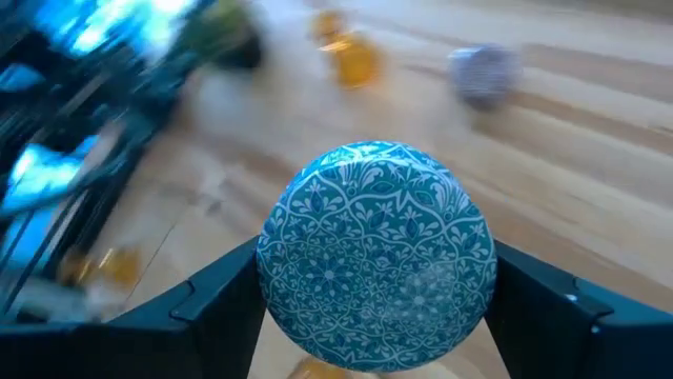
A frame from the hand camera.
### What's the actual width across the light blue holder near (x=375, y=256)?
Approx. 5.9 centimeters.

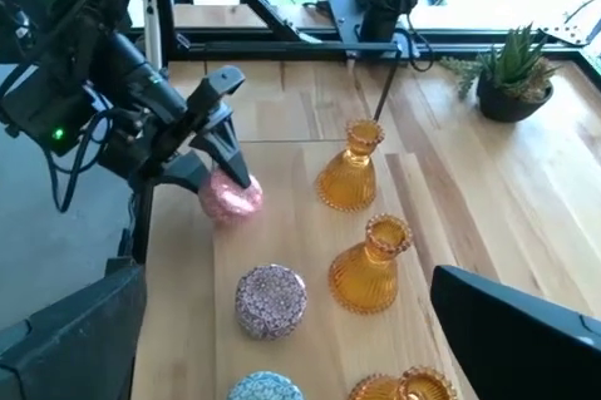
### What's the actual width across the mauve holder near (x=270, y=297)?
Approx. 6.2 centimeters.

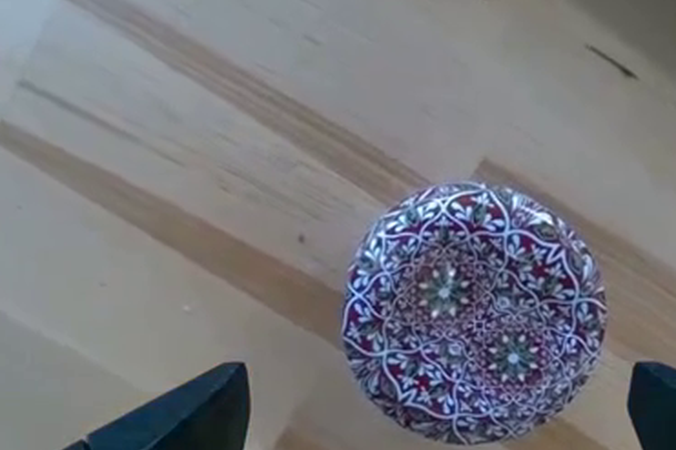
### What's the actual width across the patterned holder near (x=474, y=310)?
Approx. 6.1 centimeters.

